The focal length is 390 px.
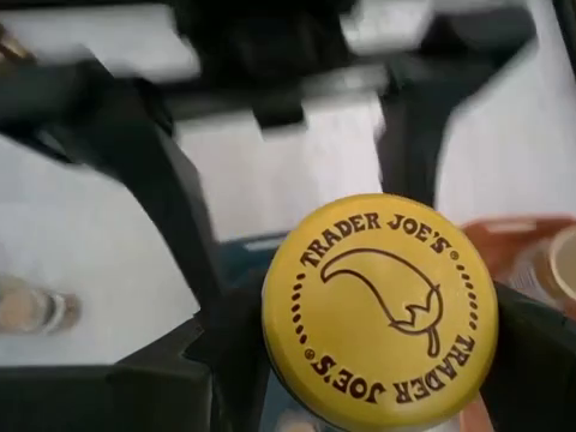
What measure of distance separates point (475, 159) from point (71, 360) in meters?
0.468

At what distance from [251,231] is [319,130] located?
5.50 inches

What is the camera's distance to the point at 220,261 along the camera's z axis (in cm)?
14.1

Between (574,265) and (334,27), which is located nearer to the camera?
(334,27)

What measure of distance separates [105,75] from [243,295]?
89 millimetres

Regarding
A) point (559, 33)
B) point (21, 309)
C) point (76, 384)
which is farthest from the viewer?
point (559, 33)

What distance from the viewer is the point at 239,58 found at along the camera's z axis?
135mm

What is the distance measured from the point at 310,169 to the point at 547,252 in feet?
0.807

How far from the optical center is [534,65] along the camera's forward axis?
449 millimetres

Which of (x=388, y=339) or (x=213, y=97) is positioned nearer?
(x=388, y=339)

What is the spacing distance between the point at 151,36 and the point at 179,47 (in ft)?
0.127

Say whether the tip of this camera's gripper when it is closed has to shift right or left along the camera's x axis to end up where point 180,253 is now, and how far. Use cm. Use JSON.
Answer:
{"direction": "left", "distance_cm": 5.9}

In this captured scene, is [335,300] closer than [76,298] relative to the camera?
Yes

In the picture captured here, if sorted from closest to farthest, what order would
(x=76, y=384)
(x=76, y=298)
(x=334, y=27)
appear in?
(x=76, y=384) < (x=334, y=27) < (x=76, y=298)

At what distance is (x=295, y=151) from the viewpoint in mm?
441

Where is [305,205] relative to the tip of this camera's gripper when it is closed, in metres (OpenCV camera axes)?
(-0.002, -0.030, 0.314)

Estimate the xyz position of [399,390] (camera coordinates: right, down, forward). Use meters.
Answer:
(0.020, 0.032, 0.068)

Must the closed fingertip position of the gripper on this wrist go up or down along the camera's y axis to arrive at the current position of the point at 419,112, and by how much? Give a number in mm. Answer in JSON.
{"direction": "up", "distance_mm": 57}

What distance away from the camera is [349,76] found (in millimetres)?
145

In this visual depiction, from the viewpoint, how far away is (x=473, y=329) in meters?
0.072

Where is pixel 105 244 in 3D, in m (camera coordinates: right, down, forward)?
(-0.189, 0.029, 0.426)

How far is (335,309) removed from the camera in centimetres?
7.5

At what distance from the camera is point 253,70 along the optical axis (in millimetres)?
136

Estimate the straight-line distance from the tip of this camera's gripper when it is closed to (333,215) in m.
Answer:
0.034

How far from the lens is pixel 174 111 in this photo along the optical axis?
0.143 m

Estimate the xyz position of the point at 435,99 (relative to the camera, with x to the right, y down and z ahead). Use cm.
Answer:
(5.2, -4.2, 13.4)

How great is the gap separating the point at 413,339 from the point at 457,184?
15.25 inches
